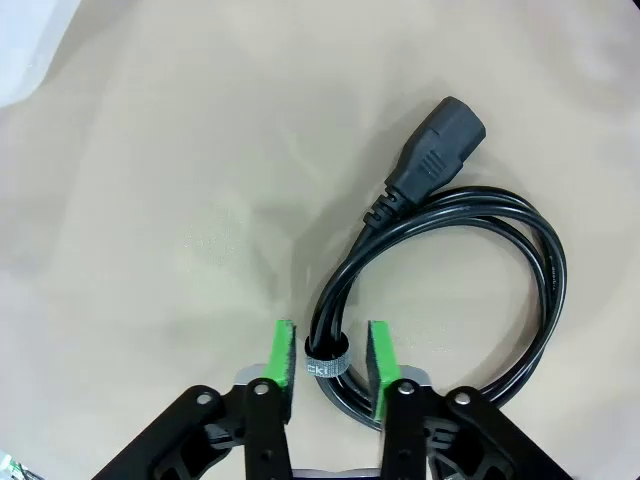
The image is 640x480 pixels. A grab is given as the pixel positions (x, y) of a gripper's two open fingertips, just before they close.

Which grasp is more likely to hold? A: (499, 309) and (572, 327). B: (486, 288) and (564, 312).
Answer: A

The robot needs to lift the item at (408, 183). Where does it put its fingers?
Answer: [[490, 282], [583, 246]]

